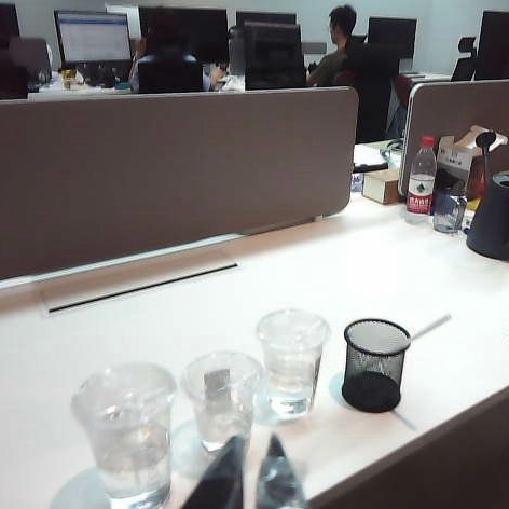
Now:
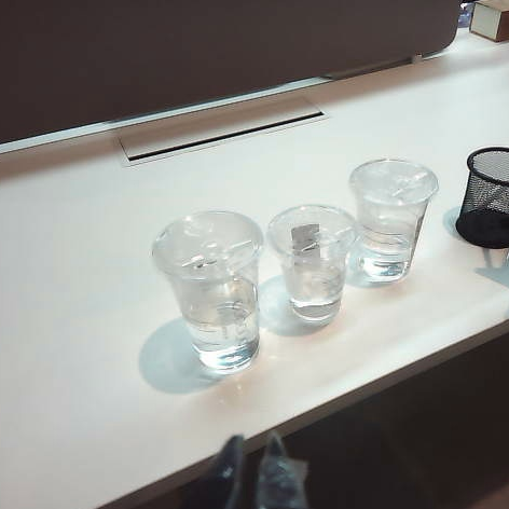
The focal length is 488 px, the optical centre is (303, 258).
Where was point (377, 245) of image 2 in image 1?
[283, 385]
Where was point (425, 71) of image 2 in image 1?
[326, 228]
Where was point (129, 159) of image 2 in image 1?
[50, 310]
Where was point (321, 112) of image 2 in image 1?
[236, 264]
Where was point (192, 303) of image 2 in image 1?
[106, 451]
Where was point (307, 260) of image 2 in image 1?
[218, 403]
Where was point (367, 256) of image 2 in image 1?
[274, 395]
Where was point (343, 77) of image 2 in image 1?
[256, 233]
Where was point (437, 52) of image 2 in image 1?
[335, 213]
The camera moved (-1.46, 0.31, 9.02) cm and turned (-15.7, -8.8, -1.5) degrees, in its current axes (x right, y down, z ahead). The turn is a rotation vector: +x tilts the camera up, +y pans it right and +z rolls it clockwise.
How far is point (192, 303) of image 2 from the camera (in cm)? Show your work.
Same point in image 1: (106, 451)
Lens distortion: small
Without the rotation = (106, 451) rotated by (15.7, 8.8, 1.5) degrees = (196, 299)
Shift in x = 196 - 192 = 4 px, too small to triangulate
Depth by eye ≈ 42.4 cm
